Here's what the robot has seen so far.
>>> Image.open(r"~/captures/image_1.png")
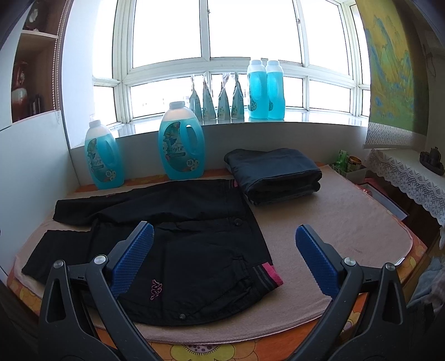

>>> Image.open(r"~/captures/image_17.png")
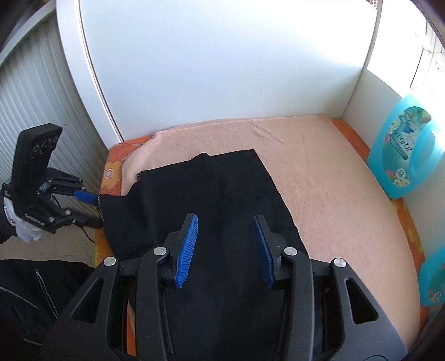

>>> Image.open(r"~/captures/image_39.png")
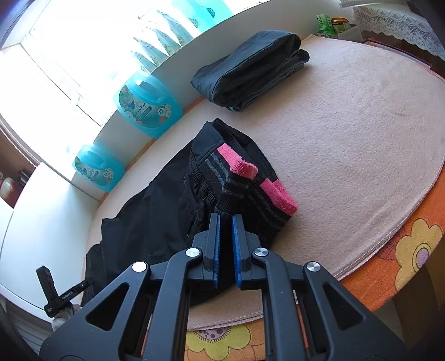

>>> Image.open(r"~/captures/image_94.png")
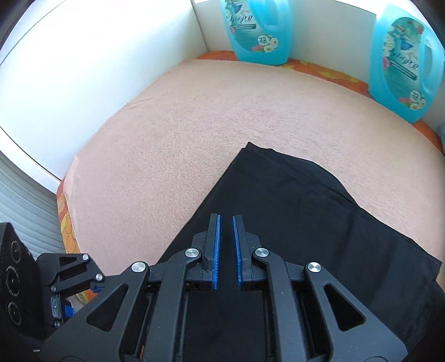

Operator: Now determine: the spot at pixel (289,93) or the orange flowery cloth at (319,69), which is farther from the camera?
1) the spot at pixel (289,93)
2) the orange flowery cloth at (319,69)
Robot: 2)
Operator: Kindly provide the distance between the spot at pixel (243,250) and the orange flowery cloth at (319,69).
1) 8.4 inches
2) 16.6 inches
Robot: 2)
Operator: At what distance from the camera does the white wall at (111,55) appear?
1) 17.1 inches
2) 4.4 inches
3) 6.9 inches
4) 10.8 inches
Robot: 4)
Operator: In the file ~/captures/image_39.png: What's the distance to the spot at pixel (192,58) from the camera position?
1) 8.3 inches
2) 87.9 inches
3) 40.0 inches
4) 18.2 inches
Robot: 4)
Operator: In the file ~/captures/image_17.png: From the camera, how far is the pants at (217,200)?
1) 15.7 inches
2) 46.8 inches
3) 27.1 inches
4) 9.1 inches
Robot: 4)
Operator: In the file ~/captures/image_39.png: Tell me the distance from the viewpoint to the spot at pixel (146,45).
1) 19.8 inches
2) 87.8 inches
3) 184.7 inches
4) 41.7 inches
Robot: 1)
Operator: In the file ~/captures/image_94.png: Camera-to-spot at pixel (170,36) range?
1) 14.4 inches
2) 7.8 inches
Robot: 1)
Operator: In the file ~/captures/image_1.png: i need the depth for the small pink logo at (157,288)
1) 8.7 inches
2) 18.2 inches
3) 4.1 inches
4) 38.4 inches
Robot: 1)
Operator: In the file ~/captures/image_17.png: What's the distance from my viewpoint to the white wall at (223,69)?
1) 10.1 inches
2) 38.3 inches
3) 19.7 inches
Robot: 1)
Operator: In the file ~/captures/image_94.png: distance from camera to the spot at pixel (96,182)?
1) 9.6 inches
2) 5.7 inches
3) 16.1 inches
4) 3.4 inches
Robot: 1)
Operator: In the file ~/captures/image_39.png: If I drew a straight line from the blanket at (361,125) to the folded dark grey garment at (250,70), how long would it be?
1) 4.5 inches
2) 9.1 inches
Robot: 2)
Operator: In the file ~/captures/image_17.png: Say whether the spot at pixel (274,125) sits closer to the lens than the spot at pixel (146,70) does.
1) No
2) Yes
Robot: 1)
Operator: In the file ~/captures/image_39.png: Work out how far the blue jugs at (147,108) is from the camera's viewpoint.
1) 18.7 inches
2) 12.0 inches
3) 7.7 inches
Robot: 1)
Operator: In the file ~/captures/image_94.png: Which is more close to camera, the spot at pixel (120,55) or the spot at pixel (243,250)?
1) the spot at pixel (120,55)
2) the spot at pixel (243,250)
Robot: 2)
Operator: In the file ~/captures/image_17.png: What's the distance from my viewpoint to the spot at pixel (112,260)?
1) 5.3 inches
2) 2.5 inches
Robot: 2)
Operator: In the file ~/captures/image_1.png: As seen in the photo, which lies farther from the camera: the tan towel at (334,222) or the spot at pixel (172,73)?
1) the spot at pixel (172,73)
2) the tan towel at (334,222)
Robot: 1)
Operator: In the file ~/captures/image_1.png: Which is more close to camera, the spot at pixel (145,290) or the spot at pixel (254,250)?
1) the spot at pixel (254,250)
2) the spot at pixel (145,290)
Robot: 2)
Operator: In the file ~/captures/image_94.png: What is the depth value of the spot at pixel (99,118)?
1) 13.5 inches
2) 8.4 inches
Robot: 1)
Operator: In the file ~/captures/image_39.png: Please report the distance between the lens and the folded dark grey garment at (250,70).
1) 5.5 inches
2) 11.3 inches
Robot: 2)
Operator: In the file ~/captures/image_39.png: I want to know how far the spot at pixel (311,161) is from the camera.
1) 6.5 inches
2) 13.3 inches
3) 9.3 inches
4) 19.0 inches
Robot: 1)
